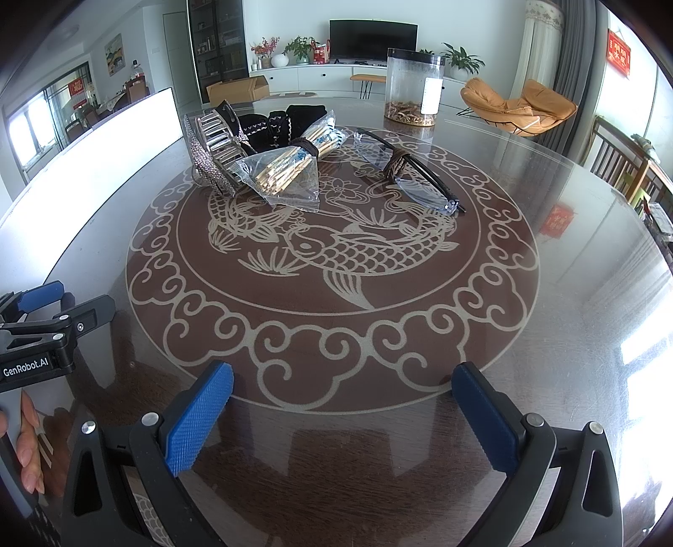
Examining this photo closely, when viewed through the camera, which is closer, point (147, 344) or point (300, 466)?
point (300, 466)

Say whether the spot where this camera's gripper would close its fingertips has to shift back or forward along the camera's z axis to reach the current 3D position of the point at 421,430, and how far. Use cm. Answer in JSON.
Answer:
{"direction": "back", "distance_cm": 3.0}

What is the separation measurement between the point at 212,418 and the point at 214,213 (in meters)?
0.163

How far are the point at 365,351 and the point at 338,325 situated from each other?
0.019 meters

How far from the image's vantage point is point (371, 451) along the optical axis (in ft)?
0.312

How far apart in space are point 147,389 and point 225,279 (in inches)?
3.25

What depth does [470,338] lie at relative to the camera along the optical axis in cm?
12.6

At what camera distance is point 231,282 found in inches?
5.81

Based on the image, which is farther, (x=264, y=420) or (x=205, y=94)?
(x=205, y=94)

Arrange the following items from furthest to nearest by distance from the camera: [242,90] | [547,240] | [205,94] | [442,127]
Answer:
[205,94]
[242,90]
[442,127]
[547,240]

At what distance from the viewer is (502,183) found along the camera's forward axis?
22.8cm

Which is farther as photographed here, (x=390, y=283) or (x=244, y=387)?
(x=390, y=283)

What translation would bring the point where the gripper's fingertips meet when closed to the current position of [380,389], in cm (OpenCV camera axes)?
(1.7, 0.9, -1.7)

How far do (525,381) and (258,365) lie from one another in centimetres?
14.2

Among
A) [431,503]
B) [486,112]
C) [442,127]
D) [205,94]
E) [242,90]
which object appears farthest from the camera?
[205,94]

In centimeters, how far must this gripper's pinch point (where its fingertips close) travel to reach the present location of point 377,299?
3.8

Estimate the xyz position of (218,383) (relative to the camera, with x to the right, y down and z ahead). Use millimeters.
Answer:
(-51, 40, 96)

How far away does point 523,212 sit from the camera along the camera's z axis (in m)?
0.198

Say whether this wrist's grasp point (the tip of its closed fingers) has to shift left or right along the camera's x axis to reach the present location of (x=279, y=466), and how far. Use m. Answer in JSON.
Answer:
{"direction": "left", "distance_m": 0.027}

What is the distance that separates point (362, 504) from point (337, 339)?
3.16 inches

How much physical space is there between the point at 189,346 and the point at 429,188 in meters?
0.218

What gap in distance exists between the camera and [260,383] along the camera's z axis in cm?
11.3

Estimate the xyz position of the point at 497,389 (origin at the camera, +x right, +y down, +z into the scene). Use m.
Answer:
(0.080, 0.051, 0.108)

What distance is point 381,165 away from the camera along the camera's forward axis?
21.4 cm

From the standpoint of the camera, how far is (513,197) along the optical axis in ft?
0.697

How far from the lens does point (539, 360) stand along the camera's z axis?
11.5 centimetres

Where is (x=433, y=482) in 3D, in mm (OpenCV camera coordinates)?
(40, 84, 84)
